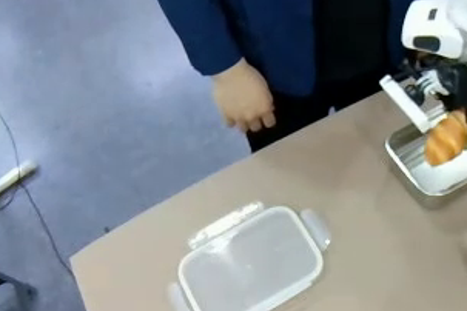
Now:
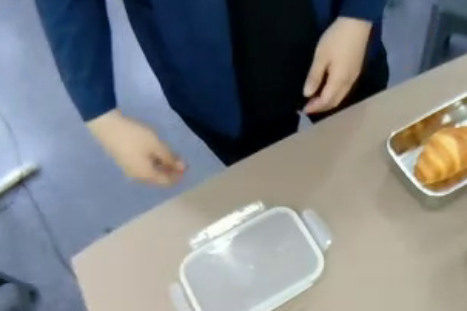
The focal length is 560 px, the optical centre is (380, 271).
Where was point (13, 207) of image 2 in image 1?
[11, 206]
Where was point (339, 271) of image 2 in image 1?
[339, 271]
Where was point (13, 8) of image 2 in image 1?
[10, 8]
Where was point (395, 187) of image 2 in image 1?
[394, 186]
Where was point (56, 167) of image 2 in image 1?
[54, 166]
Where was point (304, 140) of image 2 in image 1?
[303, 140]
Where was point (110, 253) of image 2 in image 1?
[108, 253]
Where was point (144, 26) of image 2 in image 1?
moved
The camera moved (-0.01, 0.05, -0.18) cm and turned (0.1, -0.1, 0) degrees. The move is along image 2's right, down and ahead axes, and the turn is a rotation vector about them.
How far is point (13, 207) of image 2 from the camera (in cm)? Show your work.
Same point in image 1: (11, 206)
Lens distortion: too large to triangulate
Depth: about 185.1 cm
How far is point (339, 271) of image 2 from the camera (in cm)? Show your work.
Same point in image 1: (339, 271)
Lens distortion: small
Without the rotation = (339, 271) rotated by (-0.1, 0.1, 0) degrees = (340, 272)
Parallax in x = 340 - 339 = 1 px, too small to triangulate
Depth: about 75.3 cm
